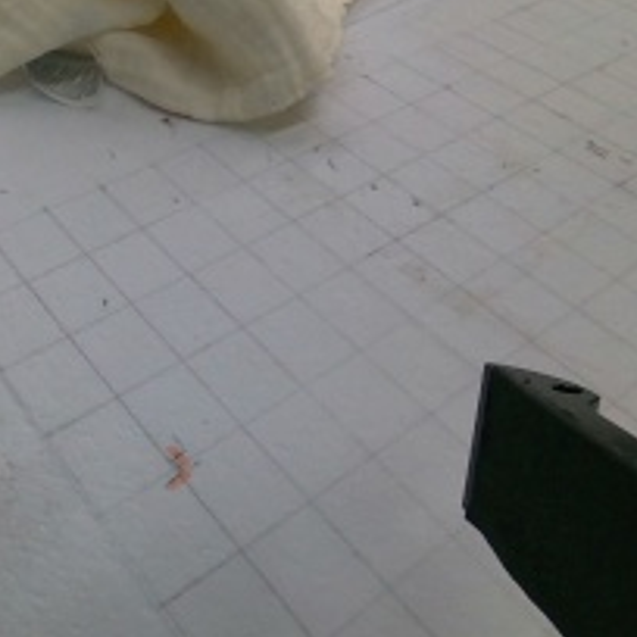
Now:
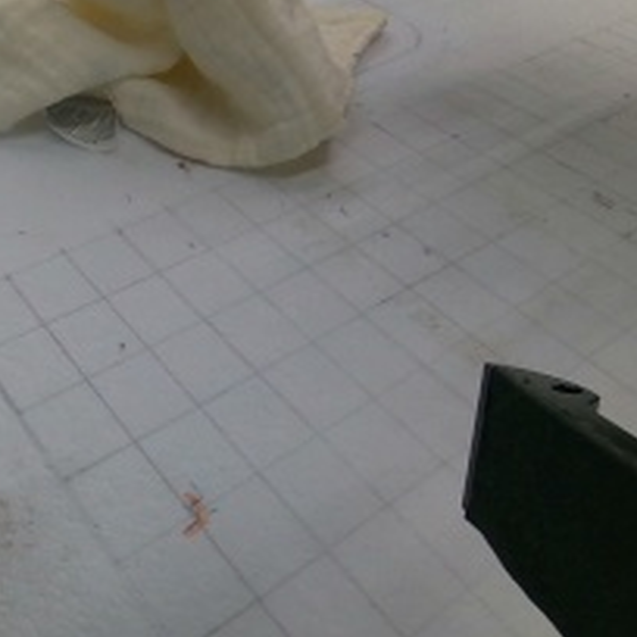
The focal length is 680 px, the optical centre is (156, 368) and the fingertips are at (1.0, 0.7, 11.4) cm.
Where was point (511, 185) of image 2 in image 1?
[503, 135]
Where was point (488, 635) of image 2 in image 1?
[471, 581]
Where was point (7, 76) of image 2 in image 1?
out of view
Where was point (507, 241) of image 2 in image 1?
[498, 192]
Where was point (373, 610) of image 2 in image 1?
[355, 558]
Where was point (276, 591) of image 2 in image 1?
[258, 541]
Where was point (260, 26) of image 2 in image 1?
out of view
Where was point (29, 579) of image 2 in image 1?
[11, 534]
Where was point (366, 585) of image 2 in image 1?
[349, 534]
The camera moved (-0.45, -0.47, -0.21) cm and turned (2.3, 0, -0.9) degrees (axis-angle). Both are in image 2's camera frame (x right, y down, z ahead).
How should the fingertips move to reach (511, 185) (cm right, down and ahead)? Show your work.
Same point in image 1: (503, 135)
Lens distortion: small
Without the rotation = (503, 135) rotated by (-2.3, 0, 0.9) degrees = (502, 170)
Disparity in y = 170 - 185 = -15 px
Pixels from centre = 170 - 368 = -198 px
Depth = (focal length * move down - pixels from centre * move ahead) / disparity = (680 * (-0.47) - (-198) * (-0.21)) / (-15) = (-319.6 - 41.58) / (-15) = -361.18 / (-15) = 24.1 cm
Right of the camera ~ 12.7 cm
Down from the camera ~ -6.6 cm
From the fingertips = (right, down, depth) - fingertips = (12.7, -6.6, 24.1) - (1.0, 0.7, 11.4) = (11.7, -7.3, 12.7) cm
Is that point where the fingertips would close? no
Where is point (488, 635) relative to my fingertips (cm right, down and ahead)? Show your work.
Same point in image 1: (471, 581)
Lens distortion: small
Without the rotation = (471, 581) rotated by (-2.3, 0, 0.9) degrees = (472, 616)
Disparity in y = 616 - 635 = -19 px
Pixels from centre = 616 - 368 = 248 px
Depth = (focal length * move down - pixels from centre * move ahead) / disparity = (680 * (-0.47) - 248 * (-0.21)) / (-19) = (-319.6 - (-52.08)) / (-19) = -267.52 / (-19) = 14.1 cm
Right of the camera = (x - centre x) * depth / focal length = (488 - 156) * 14.1 / 680 = 6.9 cm
Down from the camera = (y - centre y) * depth / focal length = (635 - 368) * 14.1 / 680 = 5.5 cm
From the fingertips = (right, down, depth) - fingertips = (6.9, 5.5, 14.1) - (1.0, 0.7, 11.4) = (5.9, 4.8, 2.7) cm
Is that point where the fingertips would close? no
